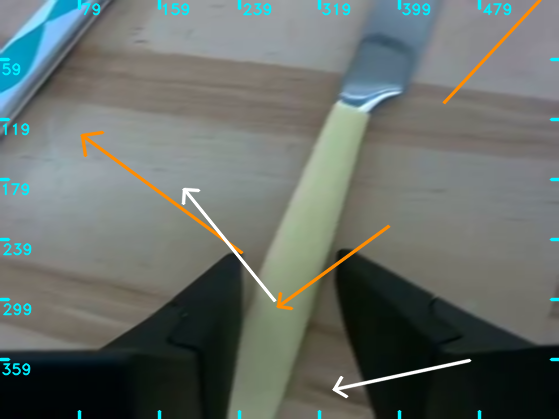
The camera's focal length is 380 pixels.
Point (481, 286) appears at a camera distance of 9 cm.
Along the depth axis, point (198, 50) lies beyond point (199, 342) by 3 cm.
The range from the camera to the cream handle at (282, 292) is 9 cm.
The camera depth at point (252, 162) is 9 cm.
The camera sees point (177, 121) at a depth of 9 cm.
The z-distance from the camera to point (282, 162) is 9 cm.
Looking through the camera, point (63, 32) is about 10 cm away.
